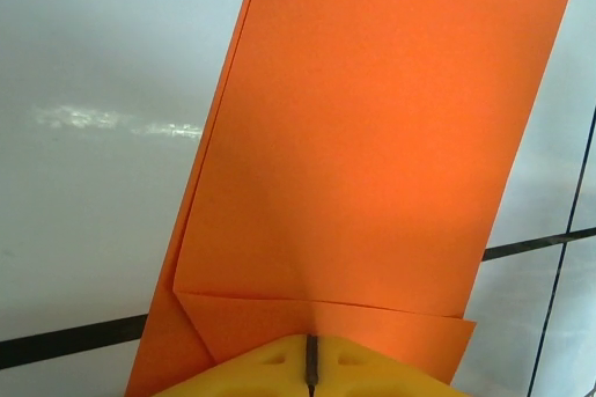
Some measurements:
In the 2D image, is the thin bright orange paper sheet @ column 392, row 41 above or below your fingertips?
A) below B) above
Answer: B)
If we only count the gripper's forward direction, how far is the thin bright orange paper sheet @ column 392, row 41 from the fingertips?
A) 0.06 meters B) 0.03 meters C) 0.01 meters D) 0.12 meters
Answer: B)
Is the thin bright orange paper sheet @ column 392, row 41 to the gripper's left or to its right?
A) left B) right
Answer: B)
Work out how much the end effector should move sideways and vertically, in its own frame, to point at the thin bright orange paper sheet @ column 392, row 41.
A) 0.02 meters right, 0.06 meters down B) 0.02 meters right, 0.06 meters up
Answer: B)
